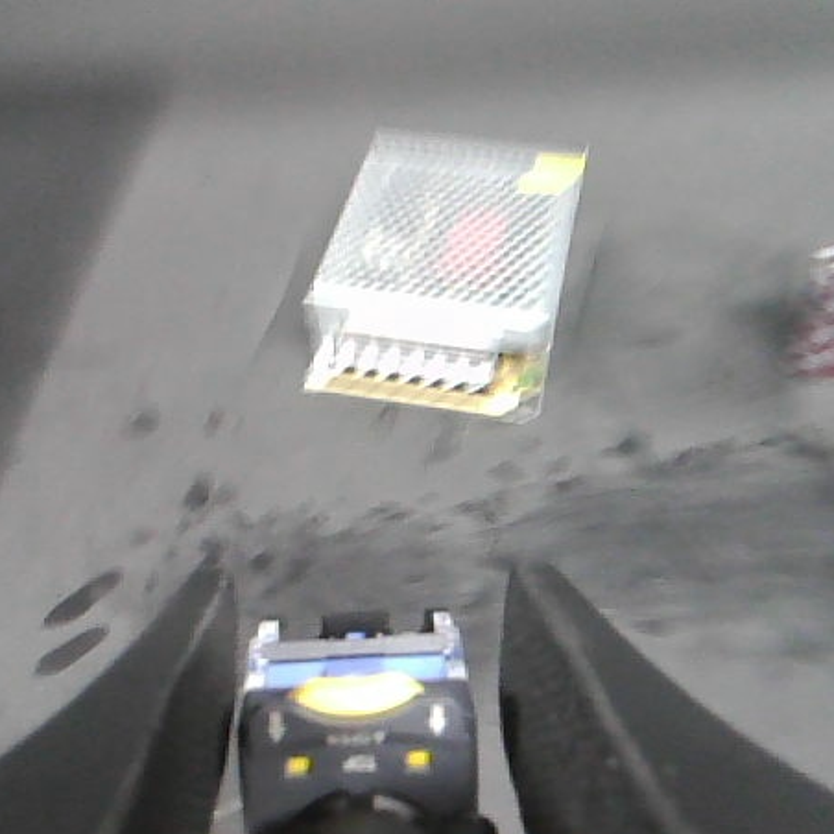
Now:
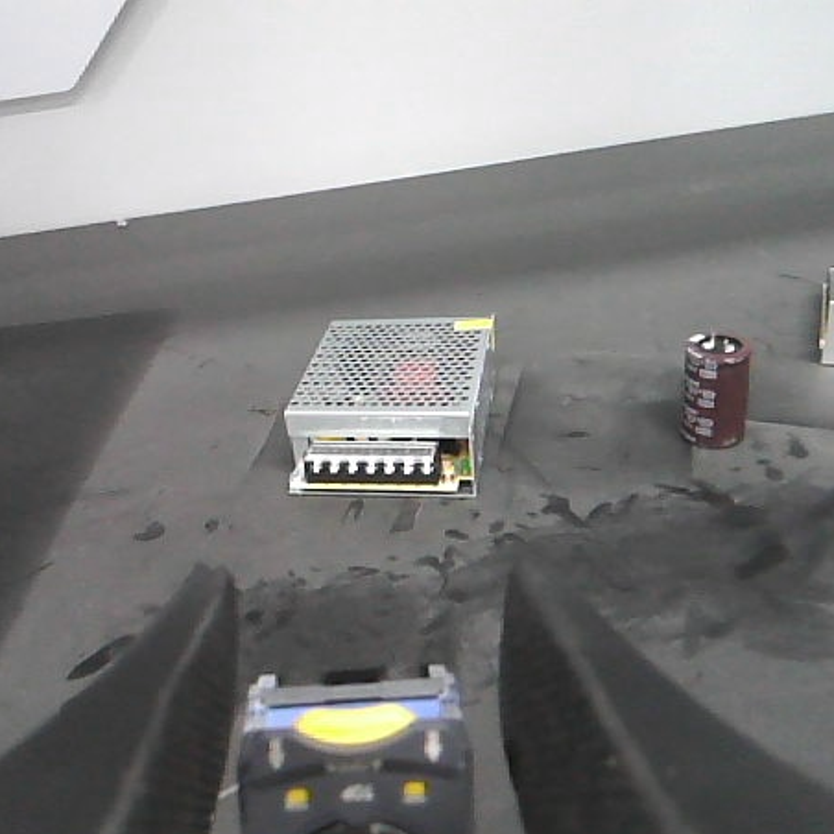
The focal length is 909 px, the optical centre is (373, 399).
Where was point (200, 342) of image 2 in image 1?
[202, 134]
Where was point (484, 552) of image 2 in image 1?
[542, 502]
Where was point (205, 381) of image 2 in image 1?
[209, 197]
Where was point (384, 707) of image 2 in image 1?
moved
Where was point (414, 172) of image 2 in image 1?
out of view
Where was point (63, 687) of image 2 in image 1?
[41, 636]
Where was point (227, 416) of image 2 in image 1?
[235, 256]
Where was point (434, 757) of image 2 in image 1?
moved
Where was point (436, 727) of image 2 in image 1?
moved
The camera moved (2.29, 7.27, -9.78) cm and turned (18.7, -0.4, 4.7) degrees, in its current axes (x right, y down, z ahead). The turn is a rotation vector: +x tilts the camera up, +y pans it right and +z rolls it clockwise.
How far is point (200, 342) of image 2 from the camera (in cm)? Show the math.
In image 1: (202, 134)
Lens distortion: small
With the camera's turn undone = (202, 134) rotated by (-18.7, 0.4, -4.7) degrees = (206, 452)
Shift in y = 452 - 342 = 110 px
Pixels from centre = 452 - 399 = 53 px
Depth = (focal length × move down - pixels from centre × move ahead) / shift = (909 × 7.27 - 53 × (-9.78)) / 110 = (6608.43 - (-518.34)) / 110 = 7126.77 / 110 = 64.8 cm
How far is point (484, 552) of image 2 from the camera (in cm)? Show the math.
In image 1: (542, 502)
Lens distortion: small
With the camera's turn undone = (542, 502) rotated by (-18.7, 0.4, -4.7) degrees = (587, 809)
Shift in y = 809 - 552 = 257 px
Pixels from centre = 809 - 399 = 410 px
Depth = (focal length × move down - pixels from centre × move ahead) / shift = (909 × 7.27 - 410 × (-9.78)) / 257 = (6608.43 - (-4009.8)) / 257 = 10618.23 / 257 = 41.3 cm
